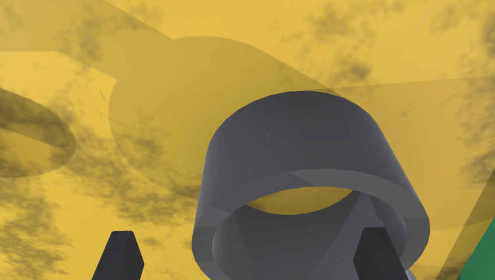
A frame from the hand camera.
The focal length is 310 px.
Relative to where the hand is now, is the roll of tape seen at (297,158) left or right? right
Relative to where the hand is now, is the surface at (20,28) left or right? left
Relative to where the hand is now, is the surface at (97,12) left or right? left
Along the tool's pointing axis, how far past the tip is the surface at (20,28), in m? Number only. 0.045
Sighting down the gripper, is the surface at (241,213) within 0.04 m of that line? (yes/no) yes
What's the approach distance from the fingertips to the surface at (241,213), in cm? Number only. 4.1
